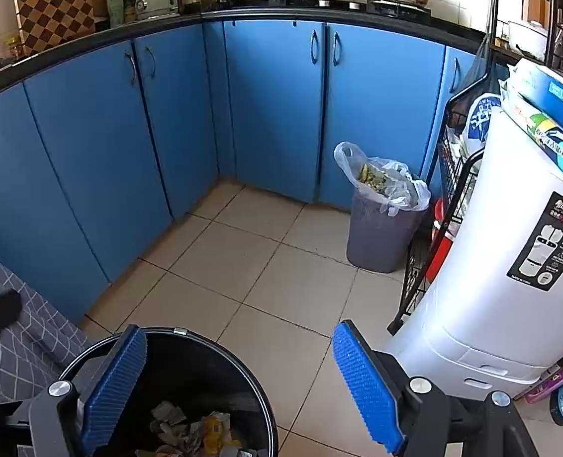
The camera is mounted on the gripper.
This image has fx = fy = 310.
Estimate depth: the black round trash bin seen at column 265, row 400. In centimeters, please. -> 21.9
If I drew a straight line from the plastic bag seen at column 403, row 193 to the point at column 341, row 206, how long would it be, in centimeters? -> 39.2
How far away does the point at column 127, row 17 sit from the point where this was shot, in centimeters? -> 102.0
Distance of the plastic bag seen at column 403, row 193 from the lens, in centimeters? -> 83.9
